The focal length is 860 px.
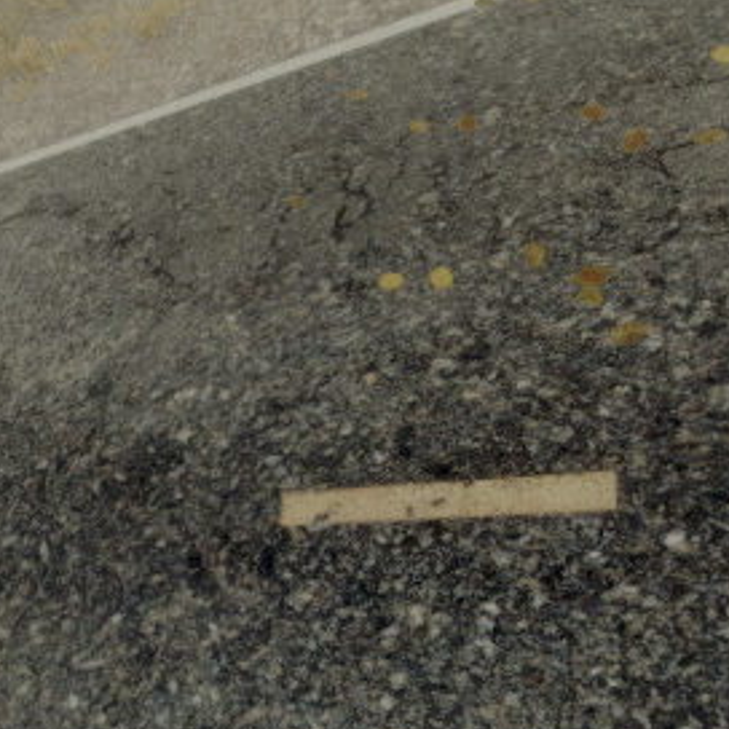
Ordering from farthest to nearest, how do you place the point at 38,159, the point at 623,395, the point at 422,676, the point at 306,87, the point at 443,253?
the point at 38,159 > the point at 306,87 > the point at 443,253 > the point at 623,395 > the point at 422,676

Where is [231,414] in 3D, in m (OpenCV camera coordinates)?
(-0.75, 0.28, 4.68)

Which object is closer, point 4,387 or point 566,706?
point 566,706

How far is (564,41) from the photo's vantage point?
5.40 m

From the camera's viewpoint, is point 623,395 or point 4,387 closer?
point 623,395

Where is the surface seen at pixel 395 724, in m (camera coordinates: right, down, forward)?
(0.10, 1.47, 3.51)

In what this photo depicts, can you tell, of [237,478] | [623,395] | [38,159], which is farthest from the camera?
[38,159]

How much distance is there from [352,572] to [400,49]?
3.69 meters

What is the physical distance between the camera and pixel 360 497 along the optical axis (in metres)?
4.12

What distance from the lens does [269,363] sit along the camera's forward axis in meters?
4.79

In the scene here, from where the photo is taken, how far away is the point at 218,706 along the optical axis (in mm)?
3794

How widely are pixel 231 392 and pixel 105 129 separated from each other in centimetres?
339

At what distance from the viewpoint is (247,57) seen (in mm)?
6940

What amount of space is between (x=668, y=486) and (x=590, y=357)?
702mm

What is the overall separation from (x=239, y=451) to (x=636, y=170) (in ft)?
7.95

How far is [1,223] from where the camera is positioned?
6783 millimetres

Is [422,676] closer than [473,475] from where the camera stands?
Yes

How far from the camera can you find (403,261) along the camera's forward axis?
485cm

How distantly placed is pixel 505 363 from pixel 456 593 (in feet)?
3.73

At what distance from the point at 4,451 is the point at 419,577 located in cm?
293

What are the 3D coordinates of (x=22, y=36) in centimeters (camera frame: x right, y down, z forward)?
(-350, -335, 838)

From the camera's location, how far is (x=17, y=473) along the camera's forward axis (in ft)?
16.6

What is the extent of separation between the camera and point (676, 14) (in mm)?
5165
